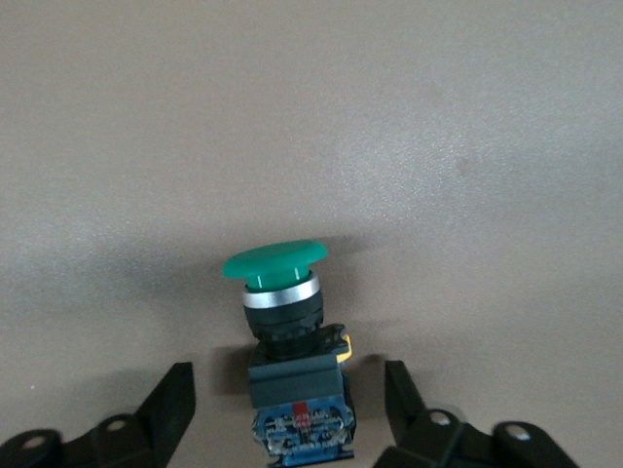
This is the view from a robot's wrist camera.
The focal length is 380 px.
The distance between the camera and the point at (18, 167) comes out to 16 centimeters.
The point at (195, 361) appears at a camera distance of 16 centimeters.
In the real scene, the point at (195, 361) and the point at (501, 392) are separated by 13 centimeters, point to point.
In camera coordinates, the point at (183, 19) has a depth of 16 centimeters.
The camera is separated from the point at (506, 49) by 15 centimeters.
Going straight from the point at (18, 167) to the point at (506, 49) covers 21 centimeters.
